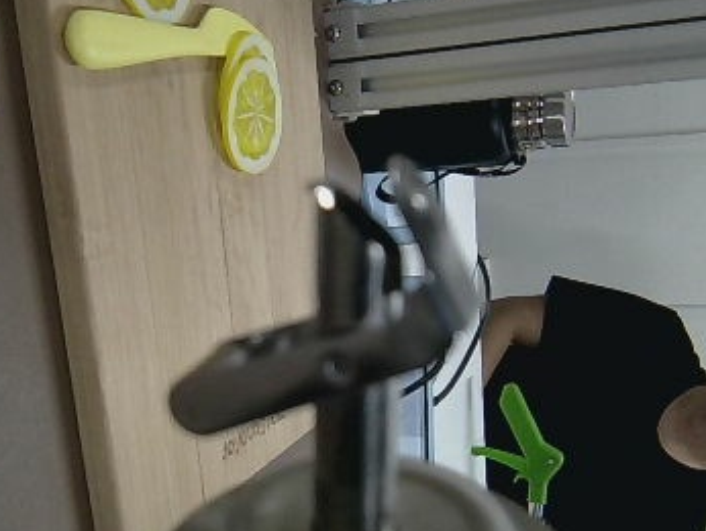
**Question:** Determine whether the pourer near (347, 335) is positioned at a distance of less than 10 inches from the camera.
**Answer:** Yes.

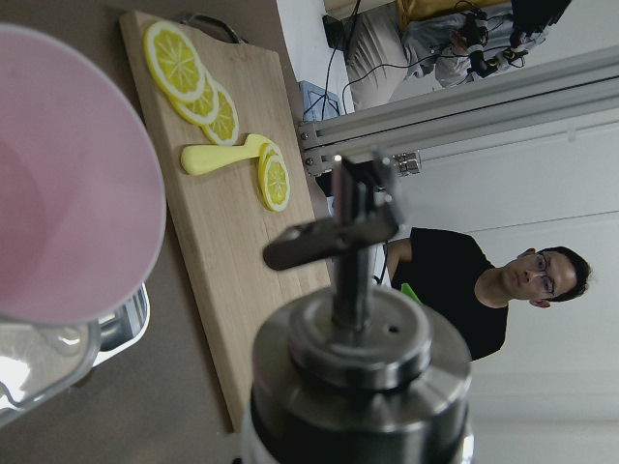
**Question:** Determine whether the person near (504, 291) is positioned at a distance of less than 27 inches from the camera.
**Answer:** No.

